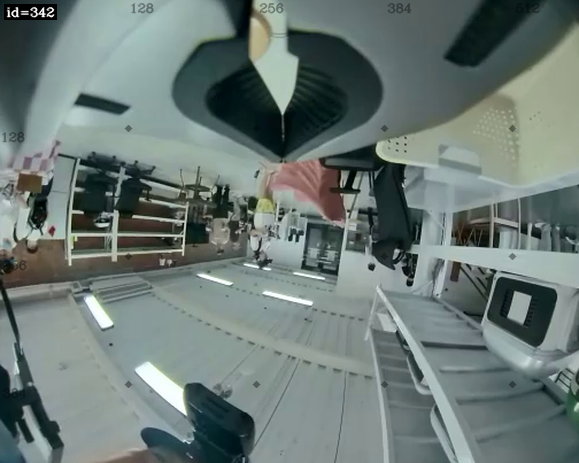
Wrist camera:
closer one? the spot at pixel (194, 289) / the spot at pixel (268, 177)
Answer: the spot at pixel (268, 177)
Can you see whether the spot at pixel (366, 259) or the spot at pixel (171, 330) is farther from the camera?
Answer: the spot at pixel (366, 259)
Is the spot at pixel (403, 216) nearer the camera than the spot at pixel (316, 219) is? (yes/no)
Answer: yes
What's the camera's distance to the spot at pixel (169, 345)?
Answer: 192cm
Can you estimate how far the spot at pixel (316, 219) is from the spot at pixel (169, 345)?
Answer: 446cm
